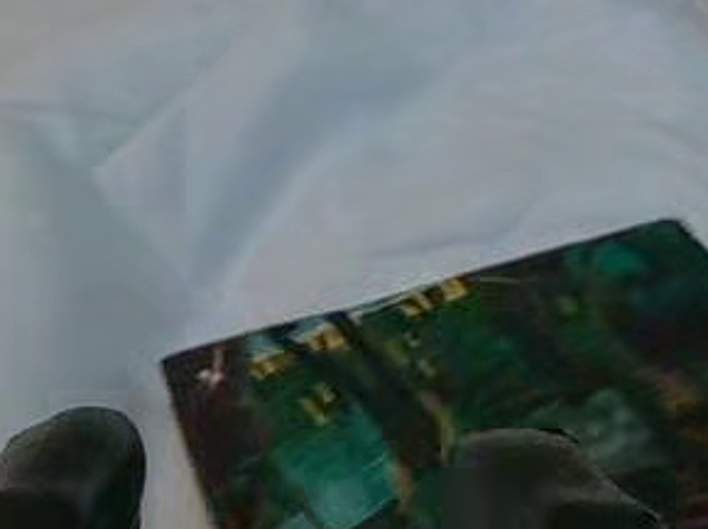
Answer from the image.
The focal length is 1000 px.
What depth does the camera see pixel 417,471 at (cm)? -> 22.7 centimetres
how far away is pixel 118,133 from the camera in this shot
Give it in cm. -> 32.8 centimetres
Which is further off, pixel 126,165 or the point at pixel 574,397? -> pixel 126,165
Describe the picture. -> A blurry close-up shows a dark green, picture-covered rectangular item with yellow markings on a creased whitish surface, with two dark rounded gripper tips at the bottom edge.
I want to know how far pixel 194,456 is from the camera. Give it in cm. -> 23.2 centimetres
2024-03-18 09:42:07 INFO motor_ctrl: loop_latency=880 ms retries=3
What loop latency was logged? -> The logged loop latency was 880 ms.
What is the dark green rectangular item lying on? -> It is lying on a wrinkled white surface that looks like cloth or sheeting.
